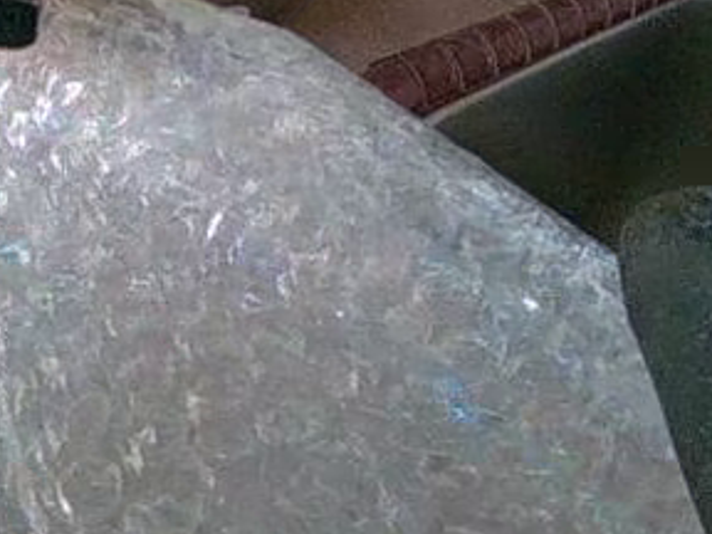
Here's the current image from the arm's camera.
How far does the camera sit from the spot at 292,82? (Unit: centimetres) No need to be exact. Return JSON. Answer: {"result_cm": 19}
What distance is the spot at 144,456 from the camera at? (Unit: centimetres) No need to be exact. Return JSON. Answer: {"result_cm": 13}
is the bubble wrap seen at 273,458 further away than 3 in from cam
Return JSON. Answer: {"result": true}
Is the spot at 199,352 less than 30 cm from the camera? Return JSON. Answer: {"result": true}
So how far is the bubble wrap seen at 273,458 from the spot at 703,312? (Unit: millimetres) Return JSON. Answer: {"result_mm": 67}
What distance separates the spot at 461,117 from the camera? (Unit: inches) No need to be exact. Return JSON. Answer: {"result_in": 13}
